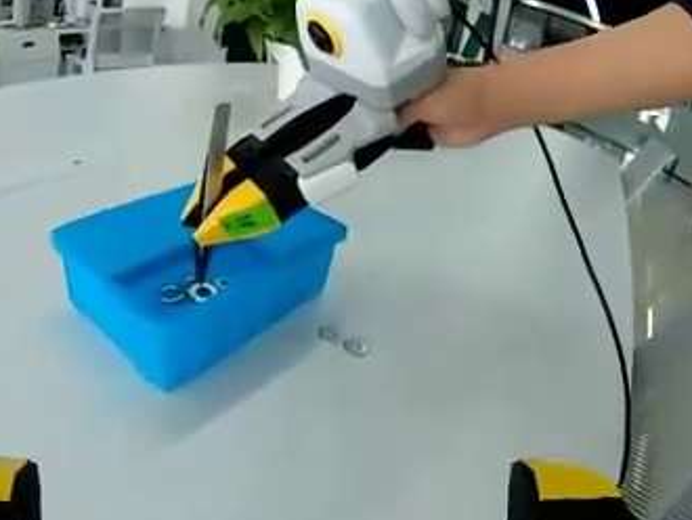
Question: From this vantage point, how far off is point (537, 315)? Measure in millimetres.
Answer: From the viewpoint of this photo, point (537, 315) is 373 mm away.

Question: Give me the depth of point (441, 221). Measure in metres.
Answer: In camera coordinates, point (441, 221) has a depth of 0.497 m.

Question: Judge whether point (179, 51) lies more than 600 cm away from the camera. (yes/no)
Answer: No

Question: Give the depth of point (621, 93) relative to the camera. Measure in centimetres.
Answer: Point (621, 93) appears at a camera distance of 24.2 cm.

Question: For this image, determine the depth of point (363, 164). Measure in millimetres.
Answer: Looking through the camera, point (363, 164) is about 249 mm away.

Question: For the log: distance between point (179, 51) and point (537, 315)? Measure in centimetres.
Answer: A string stretched from point (179, 51) to point (537, 315) would measure 317.8 cm.

